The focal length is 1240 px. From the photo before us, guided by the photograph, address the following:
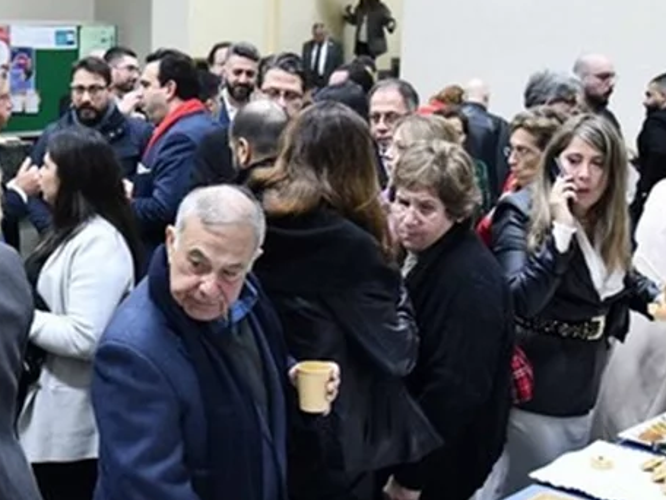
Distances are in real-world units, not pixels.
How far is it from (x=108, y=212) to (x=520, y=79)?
7.93 meters

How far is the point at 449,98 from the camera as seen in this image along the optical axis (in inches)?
256

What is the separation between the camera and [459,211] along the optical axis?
118 inches

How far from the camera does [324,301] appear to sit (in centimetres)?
276

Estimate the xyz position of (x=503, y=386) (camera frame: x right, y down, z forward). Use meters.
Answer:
(0.40, 0.33, 3.10)

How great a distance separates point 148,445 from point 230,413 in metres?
0.20

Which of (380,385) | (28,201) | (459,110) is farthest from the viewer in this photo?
(459,110)

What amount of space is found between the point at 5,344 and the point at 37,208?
6.30 feet

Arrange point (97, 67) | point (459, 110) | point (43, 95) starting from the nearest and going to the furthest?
point (97, 67) → point (459, 110) → point (43, 95)

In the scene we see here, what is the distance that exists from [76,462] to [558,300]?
1299 millimetres

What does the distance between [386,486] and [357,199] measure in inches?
31.2

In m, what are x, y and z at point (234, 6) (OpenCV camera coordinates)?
(-1.05, -2.55, 13.16)

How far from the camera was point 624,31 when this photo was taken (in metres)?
10.0

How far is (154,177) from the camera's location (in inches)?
175

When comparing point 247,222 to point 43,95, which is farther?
point 43,95

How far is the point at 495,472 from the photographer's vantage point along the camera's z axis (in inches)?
141

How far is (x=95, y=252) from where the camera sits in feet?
9.42

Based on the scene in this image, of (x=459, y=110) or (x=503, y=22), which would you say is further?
(x=503, y=22)

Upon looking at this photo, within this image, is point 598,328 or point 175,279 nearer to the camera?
point 175,279

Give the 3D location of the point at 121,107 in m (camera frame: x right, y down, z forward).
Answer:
(-1.04, -0.71, 6.09)

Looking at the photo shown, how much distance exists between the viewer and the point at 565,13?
10295 millimetres

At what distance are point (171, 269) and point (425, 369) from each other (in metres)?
1.01

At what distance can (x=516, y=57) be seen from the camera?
34.6 ft
